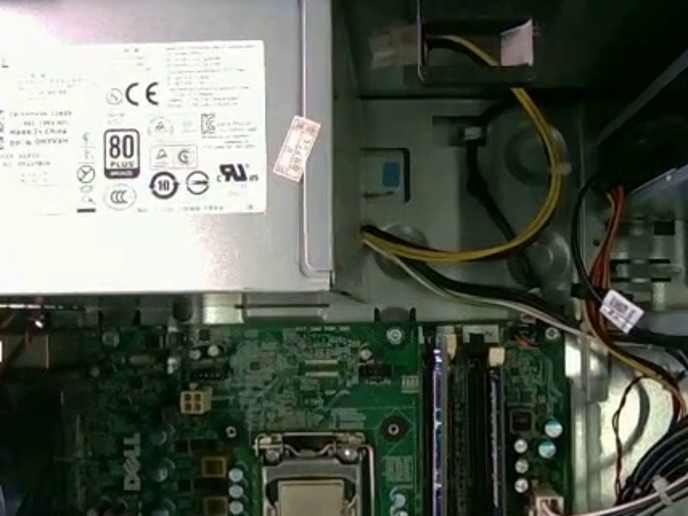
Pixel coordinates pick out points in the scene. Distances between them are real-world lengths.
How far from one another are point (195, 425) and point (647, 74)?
0.25m

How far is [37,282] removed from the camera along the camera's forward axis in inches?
6.36

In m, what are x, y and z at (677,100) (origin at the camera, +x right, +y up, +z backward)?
(0.116, 0.055, -0.215)

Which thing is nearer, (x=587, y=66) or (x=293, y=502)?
(x=587, y=66)

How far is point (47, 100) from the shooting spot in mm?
165

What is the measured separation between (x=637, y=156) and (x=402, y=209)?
0.11 metres

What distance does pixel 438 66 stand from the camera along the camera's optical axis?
6.33 inches

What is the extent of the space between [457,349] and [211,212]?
0.16 metres

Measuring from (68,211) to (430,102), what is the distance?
195mm

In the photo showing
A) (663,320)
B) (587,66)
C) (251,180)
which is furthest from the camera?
(587,66)

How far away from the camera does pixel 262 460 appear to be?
0.946ft

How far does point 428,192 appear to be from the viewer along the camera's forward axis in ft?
1.00

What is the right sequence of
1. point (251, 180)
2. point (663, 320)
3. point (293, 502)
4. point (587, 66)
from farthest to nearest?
1. point (293, 502)
2. point (587, 66)
3. point (663, 320)
4. point (251, 180)

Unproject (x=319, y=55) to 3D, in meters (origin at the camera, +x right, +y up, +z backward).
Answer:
(-0.006, 0.049, -0.160)

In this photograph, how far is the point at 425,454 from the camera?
281 mm

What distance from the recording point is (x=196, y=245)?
0.16 metres

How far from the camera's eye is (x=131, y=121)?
163 millimetres

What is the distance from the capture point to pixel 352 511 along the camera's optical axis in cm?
28.2

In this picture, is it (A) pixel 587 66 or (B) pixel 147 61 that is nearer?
(B) pixel 147 61

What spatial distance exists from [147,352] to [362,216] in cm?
11.9

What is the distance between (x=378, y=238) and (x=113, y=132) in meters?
0.14

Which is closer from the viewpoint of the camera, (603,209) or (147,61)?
(147,61)

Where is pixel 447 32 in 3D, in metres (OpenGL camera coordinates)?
(0.027, 0.057, -0.164)
